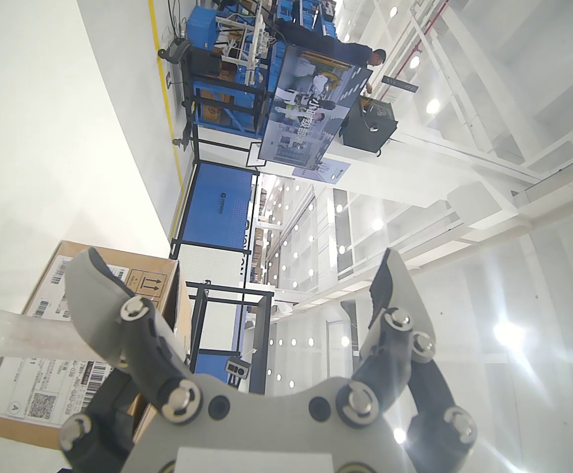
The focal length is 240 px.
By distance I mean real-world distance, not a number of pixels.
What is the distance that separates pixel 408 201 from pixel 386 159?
1238 millimetres

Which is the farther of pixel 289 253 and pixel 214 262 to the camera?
pixel 289 253

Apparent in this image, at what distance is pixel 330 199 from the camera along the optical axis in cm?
702.2

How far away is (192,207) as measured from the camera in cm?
368.0

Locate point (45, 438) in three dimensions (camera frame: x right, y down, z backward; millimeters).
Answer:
(-243, 205, -191)

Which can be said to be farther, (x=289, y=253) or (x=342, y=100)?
(x=289, y=253)

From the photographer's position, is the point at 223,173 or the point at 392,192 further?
the point at 392,192

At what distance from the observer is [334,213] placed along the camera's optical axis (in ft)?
22.887

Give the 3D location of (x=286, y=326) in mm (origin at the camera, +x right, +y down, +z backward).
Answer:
(-15, 2948, -7718)

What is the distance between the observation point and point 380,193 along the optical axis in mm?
4774

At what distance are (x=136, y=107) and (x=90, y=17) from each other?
2.359ft

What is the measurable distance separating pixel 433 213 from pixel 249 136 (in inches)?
168.20

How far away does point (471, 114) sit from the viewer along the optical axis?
5.231 m

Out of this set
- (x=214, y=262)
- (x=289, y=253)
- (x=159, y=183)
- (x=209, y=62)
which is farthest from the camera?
(x=289, y=253)

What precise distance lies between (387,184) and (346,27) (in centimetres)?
559.6

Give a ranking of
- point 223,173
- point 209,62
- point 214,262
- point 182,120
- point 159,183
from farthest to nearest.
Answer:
point 223,173, point 214,262, point 182,120, point 159,183, point 209,62

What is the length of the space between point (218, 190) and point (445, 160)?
4340 millimetres

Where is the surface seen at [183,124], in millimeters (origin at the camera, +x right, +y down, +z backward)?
(-1354, -1480, -3027)

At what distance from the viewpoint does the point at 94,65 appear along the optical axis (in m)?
0.296

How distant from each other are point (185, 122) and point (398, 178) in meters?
3.643

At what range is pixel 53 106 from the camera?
0.240 m

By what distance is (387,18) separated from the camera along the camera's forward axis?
21.644 ft

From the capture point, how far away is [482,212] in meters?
4.630
